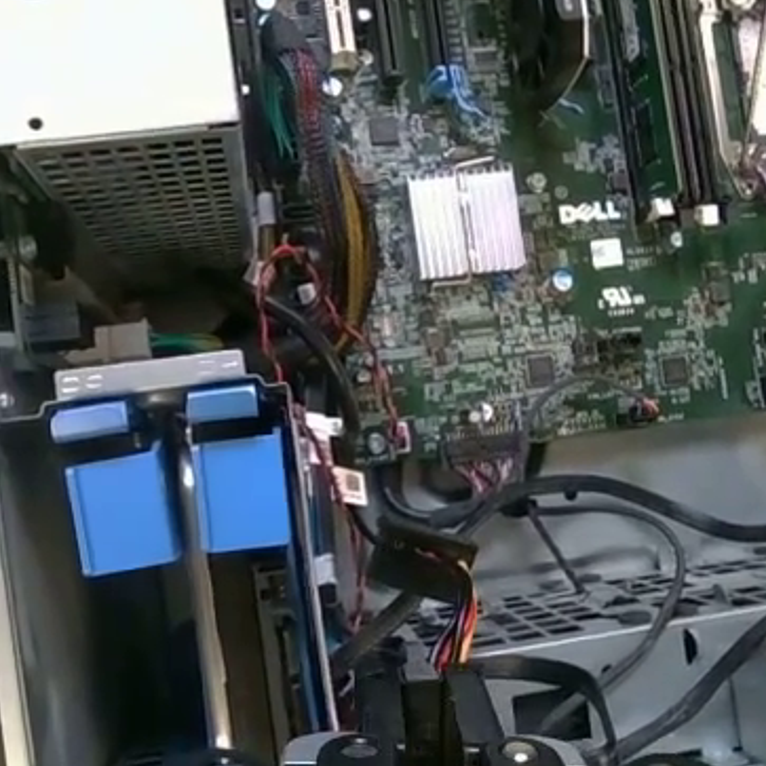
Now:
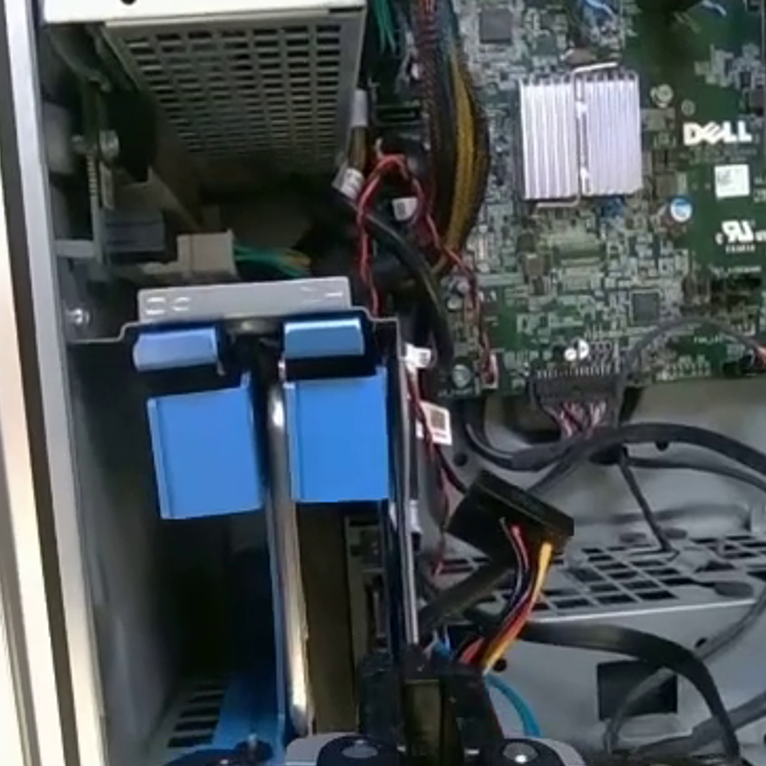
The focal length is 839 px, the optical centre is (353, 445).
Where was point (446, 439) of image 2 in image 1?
[361, 500]
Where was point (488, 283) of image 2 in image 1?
[395, 357]
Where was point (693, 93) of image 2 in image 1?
[565, 179]
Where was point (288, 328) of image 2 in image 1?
[190, 396]
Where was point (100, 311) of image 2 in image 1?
[24, 395]
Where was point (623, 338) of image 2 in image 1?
[523, 399]
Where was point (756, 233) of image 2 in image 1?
[633, 297]
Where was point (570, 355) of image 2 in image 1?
[475, 417]
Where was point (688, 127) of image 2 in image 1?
[563, 209]
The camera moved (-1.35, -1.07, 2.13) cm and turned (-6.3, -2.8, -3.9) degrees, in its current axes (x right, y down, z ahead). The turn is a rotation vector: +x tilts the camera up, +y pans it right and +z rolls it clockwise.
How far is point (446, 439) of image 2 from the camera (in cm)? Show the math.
Same point in image 1: (361, 500)
Lens distortion: small
Corrected for the turn = (361, 500) rotated by (6.3, 2.8, 3.9) degrees = (401, 410)
Parallax in x = 401 − 446 = -45 px
Pixels from centre = 401 − 353 = 48 px
Depth = (focal length × move right − pixels from centre × move ahead) / parallax = (839 × (-1.35) − 48 × 2.13) / (-45) = (-1132.65 − 102.24) / (-45) = -1234.89 / (-45) = 27.4 cm
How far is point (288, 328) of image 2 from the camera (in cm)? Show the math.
Same point in image 1: (190, 396)
Lens distortion: small
Corrected for the turn = (190, 396) rotated by (6.3, 2.8, 3.9) degrees = (237, 294)
Parallax in x = 237 − 288 = -51 px
Pixels from centre = 237 − 353 = -116 px
Depth = (focal length × move right − pixels from centre × move ahead) / parallax = (839 × (-1.35) − (-116) × 2.13) / (-51) = (-1132.65 − (-247.08)) / (-51) = -885.57 / (-51) = 17.4 cm
